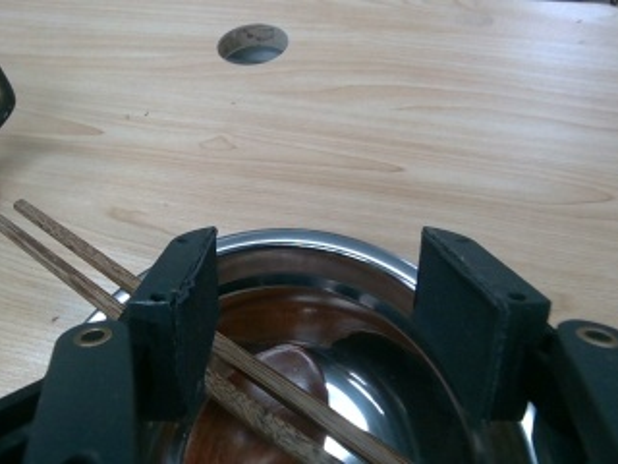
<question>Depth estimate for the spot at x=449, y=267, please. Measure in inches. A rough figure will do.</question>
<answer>3 inches</answer>
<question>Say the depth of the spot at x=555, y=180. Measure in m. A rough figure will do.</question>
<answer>0.21 metres</answer>
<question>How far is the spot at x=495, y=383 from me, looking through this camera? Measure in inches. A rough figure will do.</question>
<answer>3 inches</answer>
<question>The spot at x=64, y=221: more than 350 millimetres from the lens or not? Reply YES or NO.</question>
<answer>NO</answer>
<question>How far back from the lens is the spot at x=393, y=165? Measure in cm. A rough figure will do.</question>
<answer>22 centimetres</answer>
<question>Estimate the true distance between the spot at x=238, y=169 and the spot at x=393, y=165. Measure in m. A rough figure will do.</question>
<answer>0.08 metres</answer>
